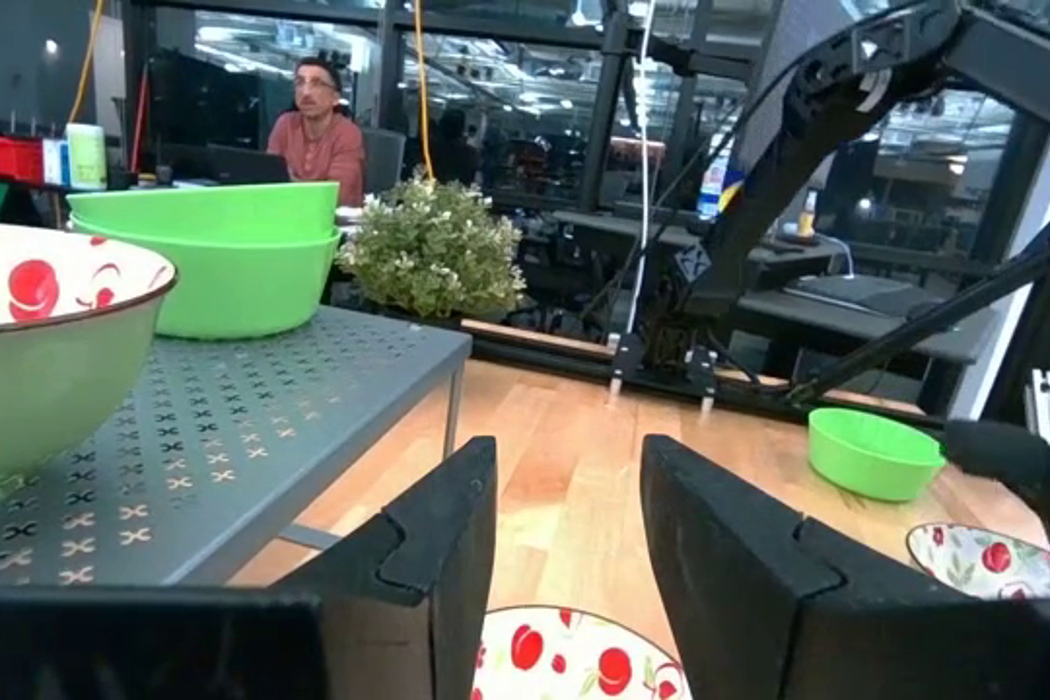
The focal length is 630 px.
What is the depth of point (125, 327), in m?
0.16
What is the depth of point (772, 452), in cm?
62.5
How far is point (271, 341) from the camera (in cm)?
29.8
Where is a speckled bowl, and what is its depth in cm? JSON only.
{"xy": [39, 302], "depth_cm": 22.5}
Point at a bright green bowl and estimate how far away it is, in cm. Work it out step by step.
Location: (265, 214)
Opposite edges: (89, 221), (335, 211)
Apparent size = √((335 - 89)² + (221 - 211)²) = 246 px
Physical size ≈ 10.9 cm
Distance = focal length × physical size / apparent size = 630 × 10.9 / 246 = 27.9 cm
